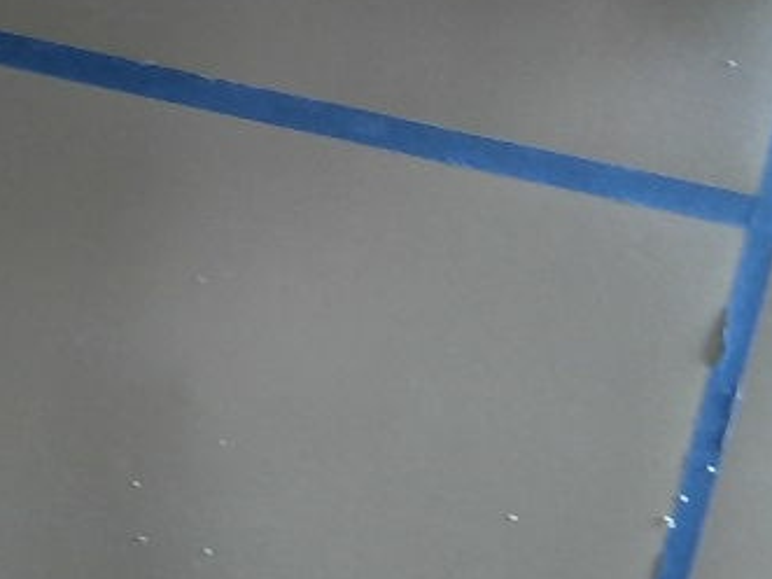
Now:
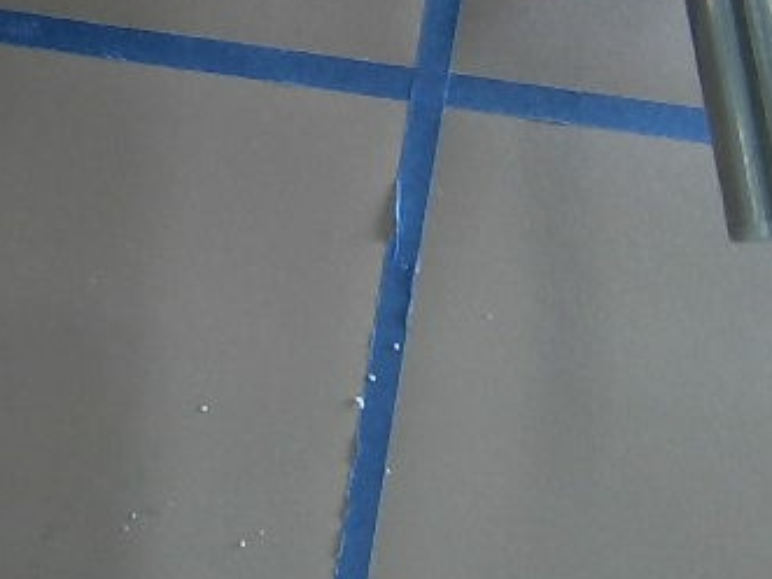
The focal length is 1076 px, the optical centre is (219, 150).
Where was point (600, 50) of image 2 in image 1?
out of view
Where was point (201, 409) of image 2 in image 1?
[510, 519]
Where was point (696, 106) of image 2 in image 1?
out of view
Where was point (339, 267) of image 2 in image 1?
[661, 387]
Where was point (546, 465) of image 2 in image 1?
out of view
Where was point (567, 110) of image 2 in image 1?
out of view
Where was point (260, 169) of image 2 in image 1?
[593, 285]
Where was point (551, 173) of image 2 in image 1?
out of view
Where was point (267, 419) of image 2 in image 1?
[574, 532]
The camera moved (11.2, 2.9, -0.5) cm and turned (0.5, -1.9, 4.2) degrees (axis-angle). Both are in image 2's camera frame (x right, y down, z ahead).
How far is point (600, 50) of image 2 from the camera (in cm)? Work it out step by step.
Match in image 1: out of view, so can't triangulate
Depth by eye ≈ 31.6 cm
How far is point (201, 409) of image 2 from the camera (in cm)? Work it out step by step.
Match in image 1: (510, 519)
Lens distortion: small
Corrected for the turn = (510, 519) rotated by (-0.5, 1.9, -4.2) degrees = (577, 509)
Shift in x = 577 − 201 = 376 px
Pixels from centre = 577 − 219 = 358 px
Depth = (focal length × move right − pixels from centre × move ahead) ÷ shift = (1076 × 11.2 − 358 × (-0.5)) ÷ 376 = (12051.2 − (-179)) ÷ 376 = 12230.2 ÷ 376 = 32.5 cm
